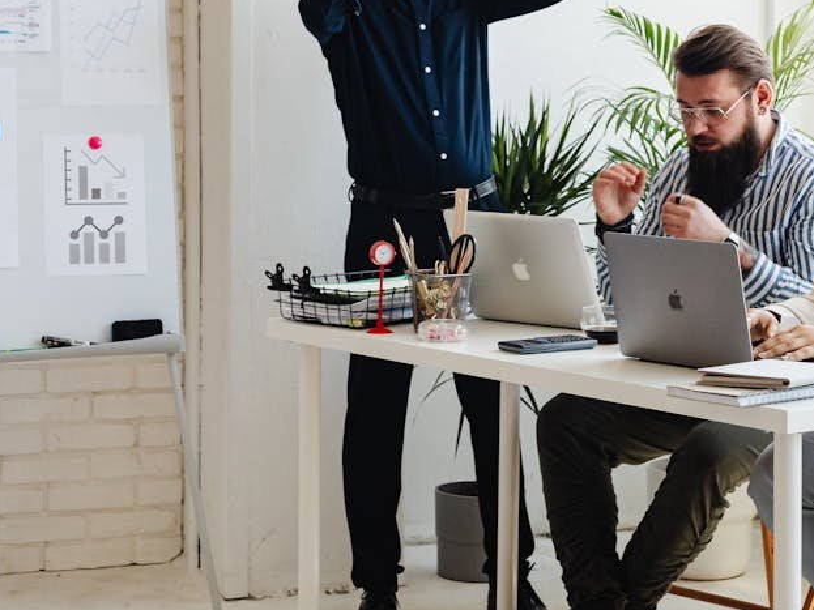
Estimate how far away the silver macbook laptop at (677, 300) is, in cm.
278.1
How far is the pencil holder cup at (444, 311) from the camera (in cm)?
315.4
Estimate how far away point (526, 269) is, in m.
3.213
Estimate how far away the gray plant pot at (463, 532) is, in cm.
427.3
